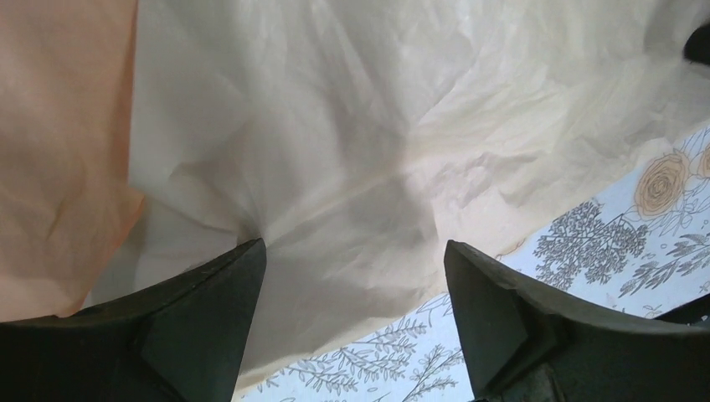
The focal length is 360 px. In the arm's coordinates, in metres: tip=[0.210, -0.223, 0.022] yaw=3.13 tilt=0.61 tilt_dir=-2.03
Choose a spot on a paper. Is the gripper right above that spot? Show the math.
Paper: pixel (363, 130)
Going straight down, the gripper lands at: (346, 242)
Error right in the image: about 0.007 m
Error up in the image: about 0.048 m
Image right, in the arm's axes = (cos(yaw), sin(yaw)) = (cos(3.13), sin(3.13)) = (-1.000, 0.012)
Image up, in the arm's axes = (-sin(yaw), cos(yaw)) = (-0.012, -1.000)
Move = error right * image right + error up * image up = 0.007 * (-1.000, 0.012) + 0.048 * (-0.012, -1.000) = (-0.008, -0.048) m
New position = tip + move = (0.210, -0.223) + (-0.008, -0.048) = (0.202, -0.271) m
Length of the move = sqrt((-0.008)^2 + (-0.048)^2) = 0.049 m
Lined up (within 0.02 m)? 0.049 >= 0.02, so no
